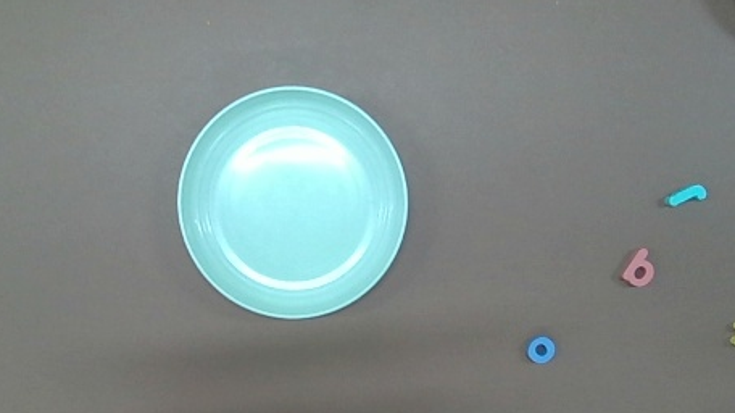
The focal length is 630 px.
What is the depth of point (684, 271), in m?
0.57
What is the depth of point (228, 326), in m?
0.57
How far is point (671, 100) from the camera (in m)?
0.54
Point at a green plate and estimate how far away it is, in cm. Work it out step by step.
Pixel: (292, 202)
Edge pixels: (276, 87), (309, 317)
Apparent size = √((309 - 276)² + (317 - 87)²) = 232 px
Real size ≈ 19.7 cm
Distance = focal length × real size / apparent size = 630 × 19.7 / 232 = 53.5 cm
